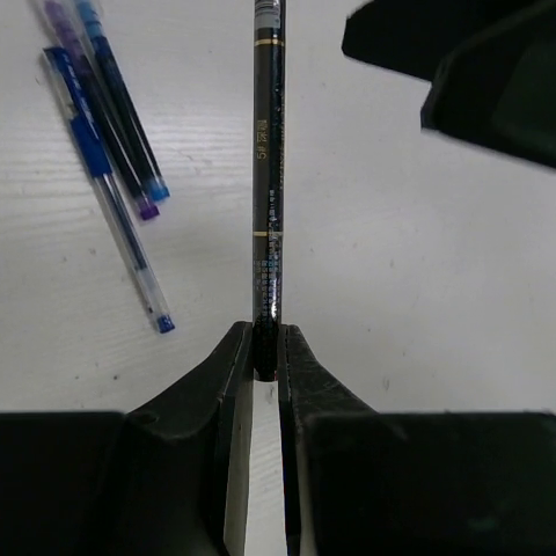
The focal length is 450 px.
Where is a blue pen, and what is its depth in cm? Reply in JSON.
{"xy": [71, 95], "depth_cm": 21.6}
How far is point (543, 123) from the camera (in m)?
0.070
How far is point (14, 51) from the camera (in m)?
0.210
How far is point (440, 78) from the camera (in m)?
0.070
